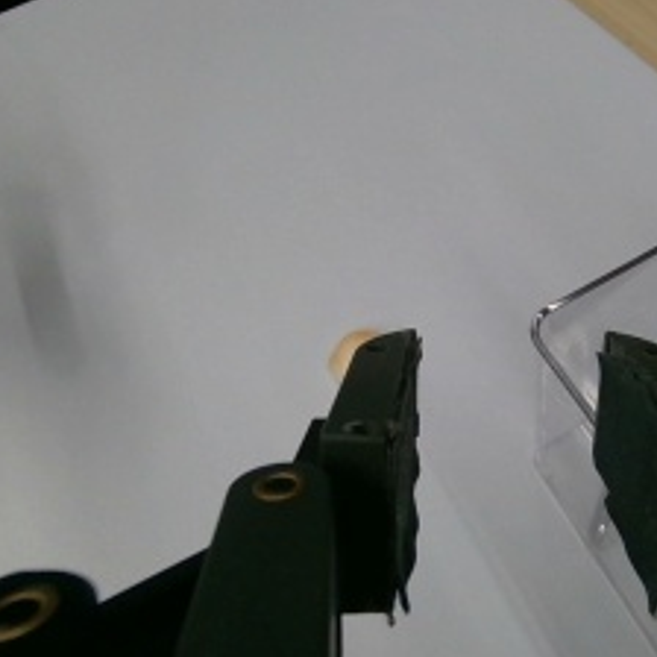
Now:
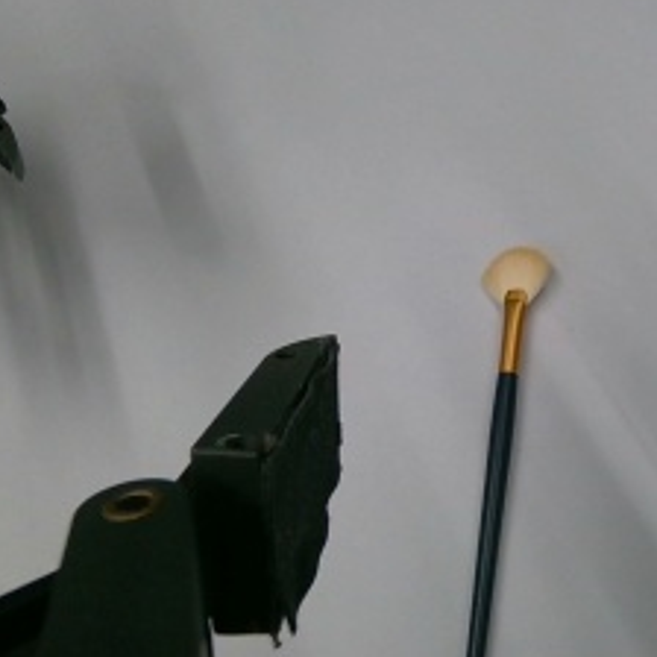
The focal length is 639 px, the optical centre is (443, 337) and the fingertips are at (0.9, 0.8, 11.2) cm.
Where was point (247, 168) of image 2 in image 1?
[118, 277]
